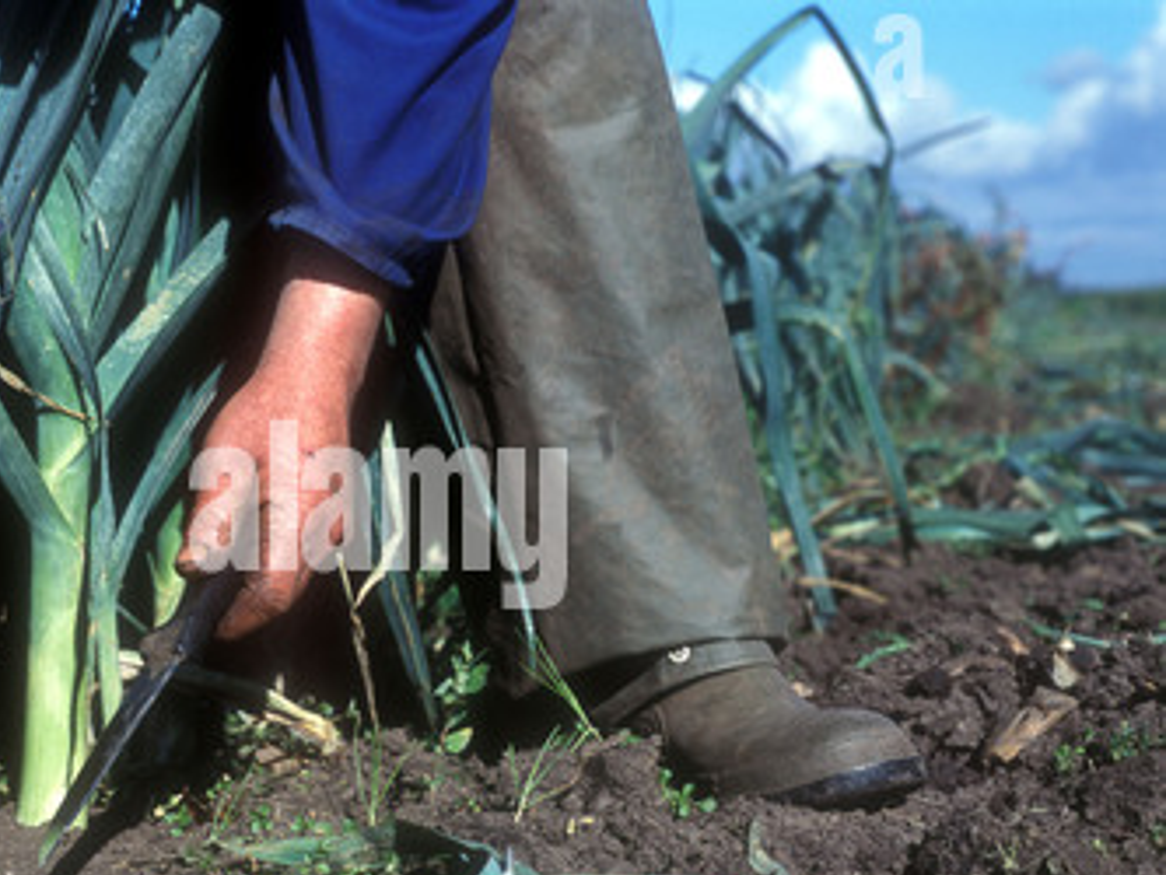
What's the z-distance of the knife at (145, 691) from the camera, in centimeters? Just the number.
108.2
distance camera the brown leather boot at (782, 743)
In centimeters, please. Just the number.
118.5
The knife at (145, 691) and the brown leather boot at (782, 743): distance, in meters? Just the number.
0.335
